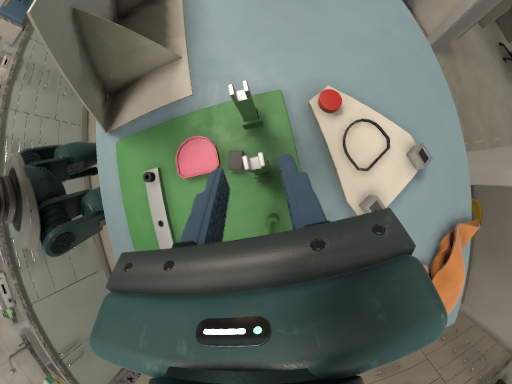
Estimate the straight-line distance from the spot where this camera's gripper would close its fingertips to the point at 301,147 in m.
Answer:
0.15

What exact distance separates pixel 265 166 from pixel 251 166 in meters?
0.02

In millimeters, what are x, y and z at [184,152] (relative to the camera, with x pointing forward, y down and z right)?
(281, -57, -104)

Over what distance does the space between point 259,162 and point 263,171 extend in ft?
0.22

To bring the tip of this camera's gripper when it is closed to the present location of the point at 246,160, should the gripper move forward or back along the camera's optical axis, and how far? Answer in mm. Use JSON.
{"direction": "forward", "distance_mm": 18}

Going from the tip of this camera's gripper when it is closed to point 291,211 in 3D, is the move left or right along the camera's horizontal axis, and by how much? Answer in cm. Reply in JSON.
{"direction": "right", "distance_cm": 1.9}

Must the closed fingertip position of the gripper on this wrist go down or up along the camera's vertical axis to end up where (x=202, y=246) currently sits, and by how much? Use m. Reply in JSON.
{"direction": "down", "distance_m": 0.033}

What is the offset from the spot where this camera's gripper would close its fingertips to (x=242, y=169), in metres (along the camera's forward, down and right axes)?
(0.116, -0.016, -0.016)

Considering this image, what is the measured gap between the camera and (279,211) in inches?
10.92

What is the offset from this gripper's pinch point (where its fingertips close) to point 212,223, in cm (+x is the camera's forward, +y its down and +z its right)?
(-4.8, 3.0, -2.0)

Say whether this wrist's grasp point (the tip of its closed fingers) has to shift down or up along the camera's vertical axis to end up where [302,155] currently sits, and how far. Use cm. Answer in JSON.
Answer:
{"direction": "up", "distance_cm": 3.7}

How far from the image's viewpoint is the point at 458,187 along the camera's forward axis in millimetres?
246

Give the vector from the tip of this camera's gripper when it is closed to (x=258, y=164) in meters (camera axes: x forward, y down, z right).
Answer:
(0.036, -0.011, 0.005)

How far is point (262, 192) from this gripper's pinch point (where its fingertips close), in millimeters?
128

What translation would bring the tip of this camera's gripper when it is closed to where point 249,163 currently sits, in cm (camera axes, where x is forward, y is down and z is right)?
(2.5, -1.1, -0.3)

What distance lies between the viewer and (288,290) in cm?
4.8

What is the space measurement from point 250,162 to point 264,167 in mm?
14

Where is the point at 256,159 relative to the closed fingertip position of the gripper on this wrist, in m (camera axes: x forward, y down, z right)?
(0.036, -0.016, 0.003)

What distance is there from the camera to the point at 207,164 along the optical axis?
27.8cm

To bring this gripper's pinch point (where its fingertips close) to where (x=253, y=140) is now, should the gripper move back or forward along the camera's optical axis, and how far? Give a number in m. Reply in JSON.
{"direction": "forward", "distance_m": 0.125}
